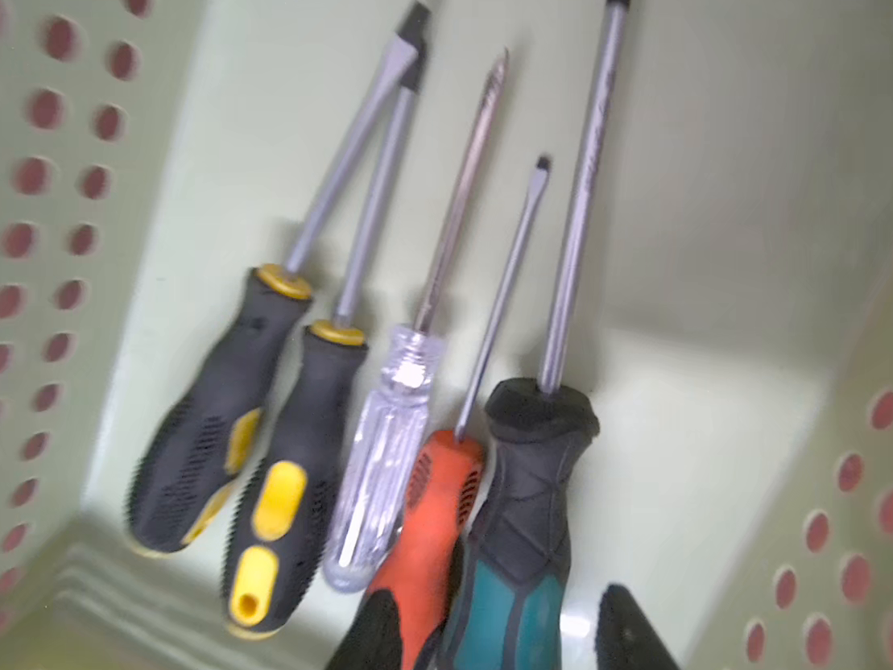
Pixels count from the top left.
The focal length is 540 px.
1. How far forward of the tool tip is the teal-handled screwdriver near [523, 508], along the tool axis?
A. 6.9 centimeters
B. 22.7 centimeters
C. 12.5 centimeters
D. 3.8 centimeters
D
